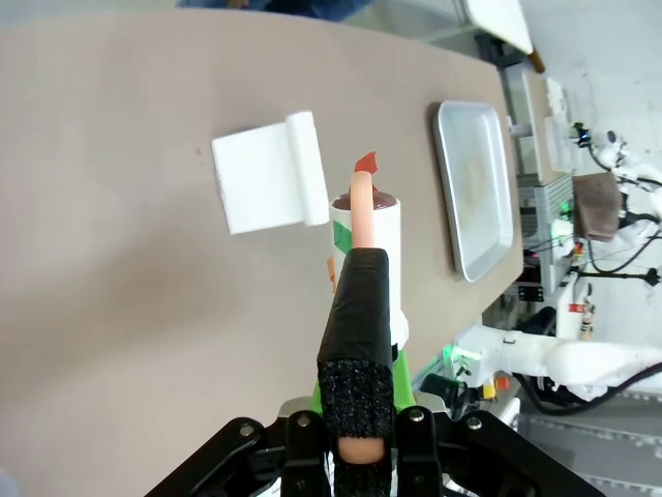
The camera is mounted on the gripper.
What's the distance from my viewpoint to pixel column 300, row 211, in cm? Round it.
It's about 38 centimeters away.

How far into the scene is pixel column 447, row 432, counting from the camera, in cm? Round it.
Maybe 10 centimeters.

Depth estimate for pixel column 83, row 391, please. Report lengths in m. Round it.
The camera is 0.29 meters from pixel column 83, row 391.

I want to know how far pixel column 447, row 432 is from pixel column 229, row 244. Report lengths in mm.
Straight line: 341 millimeters.

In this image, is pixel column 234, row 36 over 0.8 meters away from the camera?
no

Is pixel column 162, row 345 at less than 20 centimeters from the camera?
no

